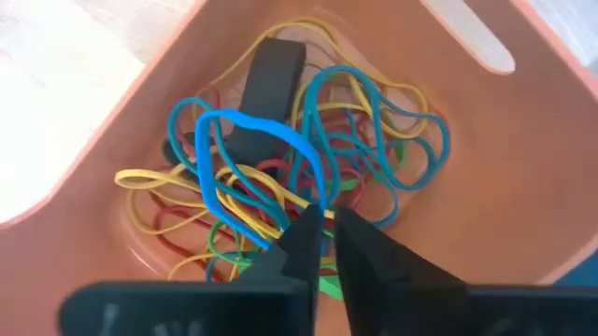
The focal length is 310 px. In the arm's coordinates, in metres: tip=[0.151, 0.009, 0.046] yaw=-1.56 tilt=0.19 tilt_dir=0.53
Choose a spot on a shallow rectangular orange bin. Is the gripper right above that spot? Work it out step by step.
Shallow rectangular orange bin: pixel (497, 223)
Where the gripper would land: (329, 192)
Error right in the picture ≈ 0.064 m
Error up in the picture ≈ -0.004 m
Picture right, in the arm's axes = (cos(yaw), sin(yaw)) = (cos(-1.56), sin(-1.56)) = (0.011, -1.000)
Picture up, in the arm's axes = (-sin(yaw), cos(yaw)) = (1.000, 0.011)
Move = error right × picture right + error up × picture up = 0.064 × (0.011, -1.000) + (-0.004) × (1.000, 0.011) = (-0.003, -0.064) m
Target = tip + move = (0.151, 0.009) + (-0.003, -0.064) = (0.148, -0.055) m
Length of the move = √((-0.003)² + (-0.064)²) = 0.064 m
Lined up (within 0.02 m)? 0.064 ≥ 0.02, so no
